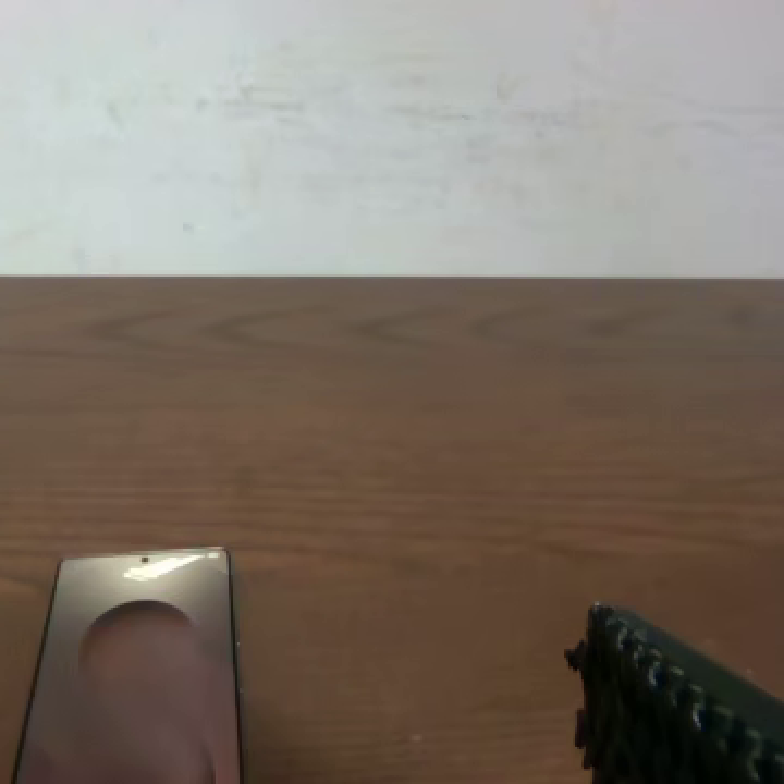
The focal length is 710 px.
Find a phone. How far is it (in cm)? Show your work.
Position in the image: (136, 689)
Edges: (38, 665), (236, 665)
Span in the image = 236 - 38 = 198 px
Actual span: about 7.9 cm
Depth = focal length * actual span / span in the image = 710 * 7.9 / 198 = 28.3 cm
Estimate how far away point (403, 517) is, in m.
0.37
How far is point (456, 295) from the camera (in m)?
0.63
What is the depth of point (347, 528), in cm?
36.0
